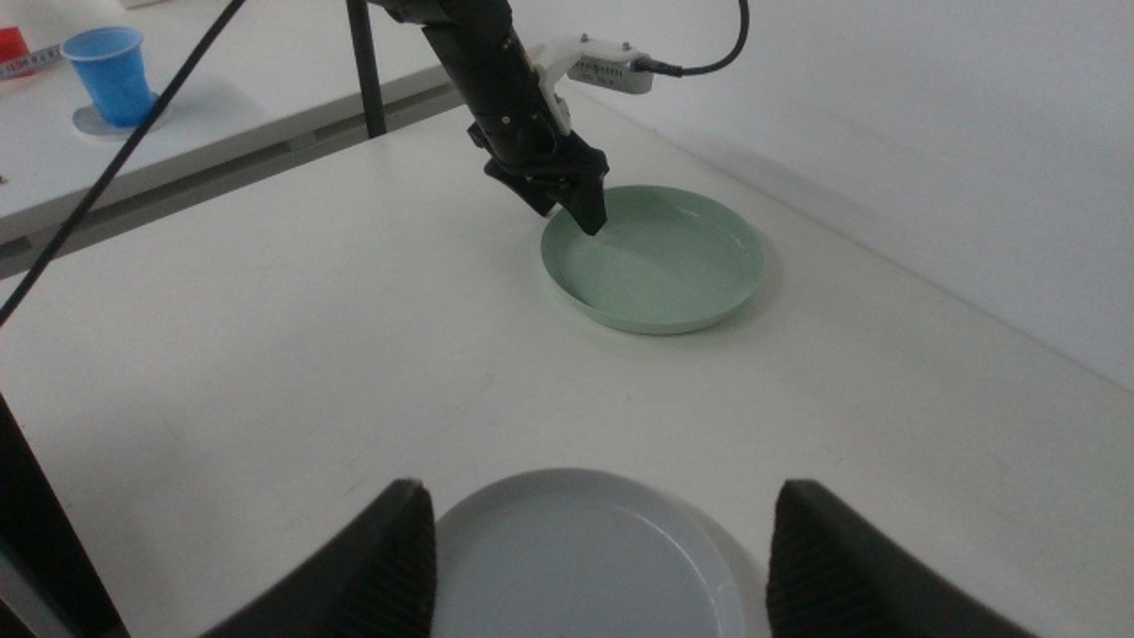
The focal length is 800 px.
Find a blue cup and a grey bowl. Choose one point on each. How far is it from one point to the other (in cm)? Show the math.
Blue cup: pixel (110, 75), depth: about 76.3 cm
Grey bowl: pixel (567, 523), depth: about 47.7 cm
Gap in the image plane: about 55.8 cm
Depth gap = 76.3 - 47.7 = 28.6 cm
Distance = sqrt(gap in the image plane^2 + depth gap^2) = sqrt(55.8^2 + 28.6^2) = 62.7 cm
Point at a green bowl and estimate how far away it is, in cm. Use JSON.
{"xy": [660, 272], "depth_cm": 64.1}
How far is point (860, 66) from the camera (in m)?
0.633
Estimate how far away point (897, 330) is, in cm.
61.3
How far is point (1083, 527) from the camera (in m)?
0.493
